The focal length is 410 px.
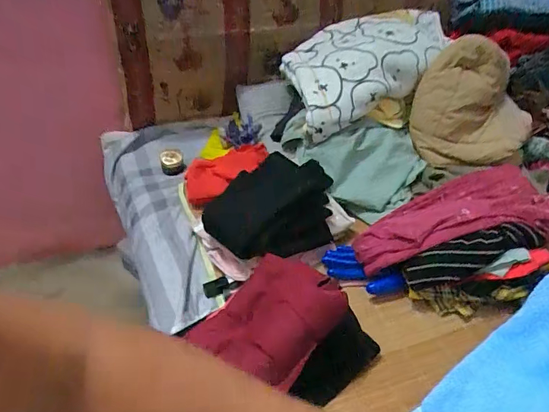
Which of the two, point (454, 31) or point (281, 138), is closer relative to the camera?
point (281, 138)

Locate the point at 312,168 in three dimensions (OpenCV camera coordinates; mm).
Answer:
(79, -78, 858)

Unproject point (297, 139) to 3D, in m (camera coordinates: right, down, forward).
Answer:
(0.050, -0.148, 0.916)

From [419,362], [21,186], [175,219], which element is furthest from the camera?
[21,186]

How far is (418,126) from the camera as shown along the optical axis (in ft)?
3.005

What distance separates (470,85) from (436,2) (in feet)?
1.107

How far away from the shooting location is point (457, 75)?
2.955 ft

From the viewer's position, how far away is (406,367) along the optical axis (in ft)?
2.005

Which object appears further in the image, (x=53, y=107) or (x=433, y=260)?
(x=53, y=107)

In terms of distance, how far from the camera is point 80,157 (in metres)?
1.347

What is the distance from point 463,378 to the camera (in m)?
0.578

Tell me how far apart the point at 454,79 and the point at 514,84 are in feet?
0.794

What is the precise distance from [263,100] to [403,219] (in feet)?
1.632

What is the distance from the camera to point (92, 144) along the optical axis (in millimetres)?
1263

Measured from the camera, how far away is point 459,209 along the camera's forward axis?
2.245 feet

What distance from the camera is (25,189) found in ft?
5.099

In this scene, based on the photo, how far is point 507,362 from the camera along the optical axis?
582 millimetres

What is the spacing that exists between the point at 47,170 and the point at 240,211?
3.131ft

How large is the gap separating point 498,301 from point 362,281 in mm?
216

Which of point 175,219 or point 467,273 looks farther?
point 175,219

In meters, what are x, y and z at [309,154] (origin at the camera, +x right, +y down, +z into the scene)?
(0.075, -0.111, 0.880)

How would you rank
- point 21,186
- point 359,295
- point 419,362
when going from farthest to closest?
point 21,186 > point 359,295 > point 419,362

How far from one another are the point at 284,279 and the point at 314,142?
15.56 inches
